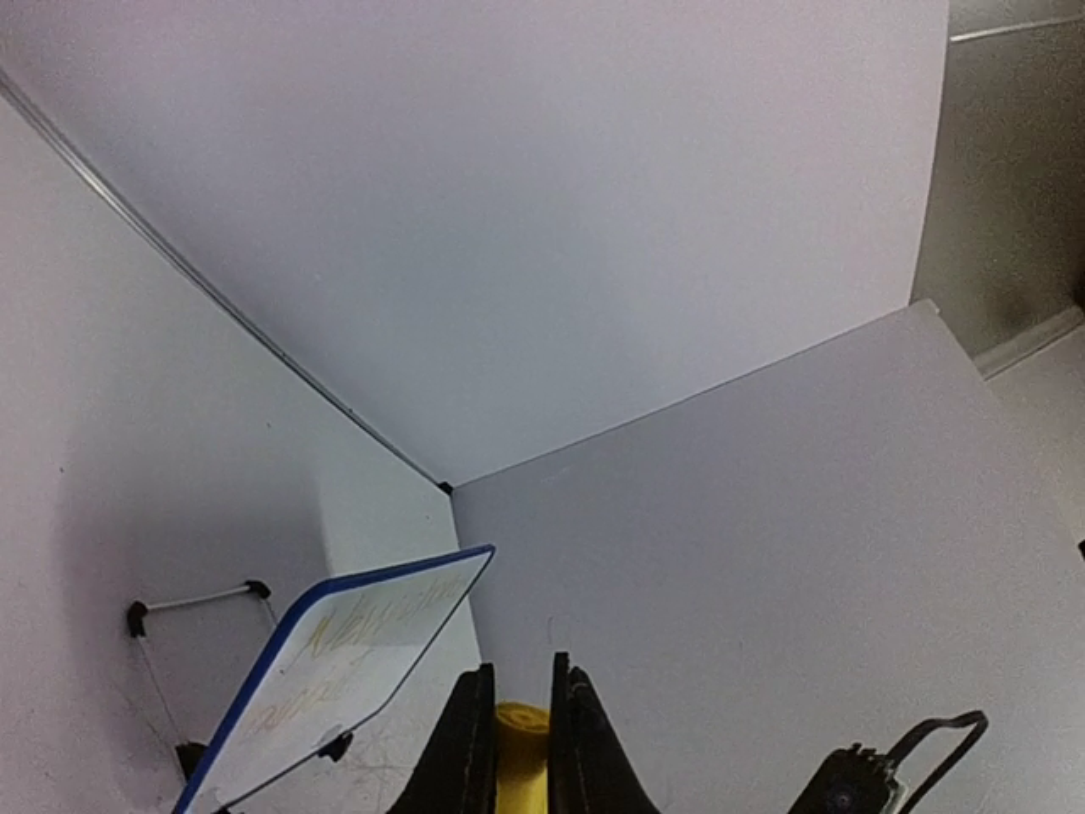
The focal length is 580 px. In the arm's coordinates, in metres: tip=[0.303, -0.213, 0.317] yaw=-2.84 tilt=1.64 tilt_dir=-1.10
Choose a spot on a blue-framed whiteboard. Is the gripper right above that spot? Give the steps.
Blue-framed whiteboard: pixel (348, 643)
Going straight down, the gripper lands: left of the picture
Offset right in the picture ~ 0.091 m
Offset up in the picture ~ 0.178 m
Picture right, in the arm's axes = (cos(yaw), sin(yaw)) = (cos(-2.84), sin(-2.84)) = (-0.955, -0.297)
Picture up, in the arm's axes = (-sin(yaw), cos(yaw)) = (0.297, -0.955)
Move = offset right * picture right + offset up * picture up = 0.091 * (-0.955, -0.297) + 0.178 * (0.297, -0.955) = (-0.034, -0.197) m
Goal = tip + move = (0.303, -0.213) + (-0.034, -0.197) = (0.269, -0.410) m
Distance to move = sqrt((-0.034)**2 + (-0.197)**2) = 0.200 m
Lined up (within 0.02 m)? 0.200 >= 0.02, so no
